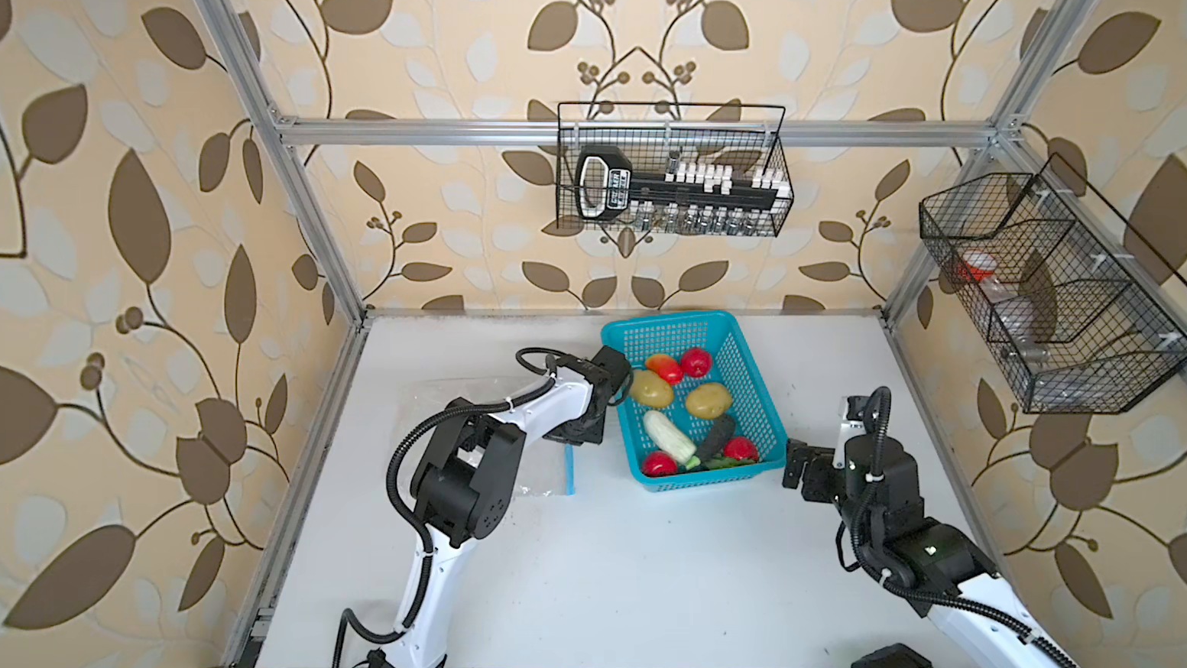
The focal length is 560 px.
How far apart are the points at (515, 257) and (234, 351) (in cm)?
52.8
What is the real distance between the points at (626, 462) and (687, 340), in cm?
33.5
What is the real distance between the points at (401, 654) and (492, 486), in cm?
24.5
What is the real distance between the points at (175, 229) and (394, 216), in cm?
40.1
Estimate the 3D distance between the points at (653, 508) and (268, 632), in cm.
60.6
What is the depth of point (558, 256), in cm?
113.8
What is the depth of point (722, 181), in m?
0.836
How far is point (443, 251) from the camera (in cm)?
113.6
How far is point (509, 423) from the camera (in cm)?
60.0
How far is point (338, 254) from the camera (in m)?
1.143
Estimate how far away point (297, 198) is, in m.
1.015
